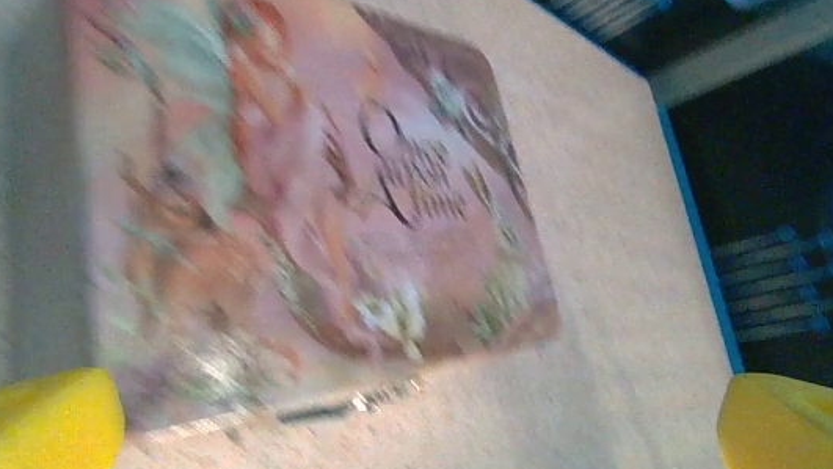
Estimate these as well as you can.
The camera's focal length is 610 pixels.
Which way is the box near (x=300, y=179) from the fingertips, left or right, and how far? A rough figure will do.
left: 47 millimeters
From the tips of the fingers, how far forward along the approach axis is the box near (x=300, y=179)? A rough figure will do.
approximately 145 millimeters
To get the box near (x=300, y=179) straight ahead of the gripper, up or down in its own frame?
down
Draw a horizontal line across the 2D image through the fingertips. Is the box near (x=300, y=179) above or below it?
above
